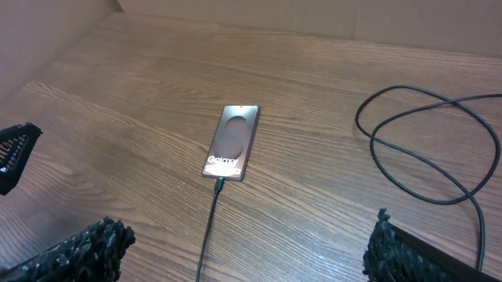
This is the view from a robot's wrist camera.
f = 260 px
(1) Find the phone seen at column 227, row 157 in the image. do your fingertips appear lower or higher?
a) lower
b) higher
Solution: a
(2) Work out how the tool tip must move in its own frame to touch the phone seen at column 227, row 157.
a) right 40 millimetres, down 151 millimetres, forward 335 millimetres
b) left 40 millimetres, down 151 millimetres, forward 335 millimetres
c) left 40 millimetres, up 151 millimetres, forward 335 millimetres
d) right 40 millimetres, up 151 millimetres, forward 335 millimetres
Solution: b
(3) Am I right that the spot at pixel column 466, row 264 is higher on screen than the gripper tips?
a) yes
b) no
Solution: b
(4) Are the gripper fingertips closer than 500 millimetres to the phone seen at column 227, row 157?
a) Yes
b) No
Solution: a
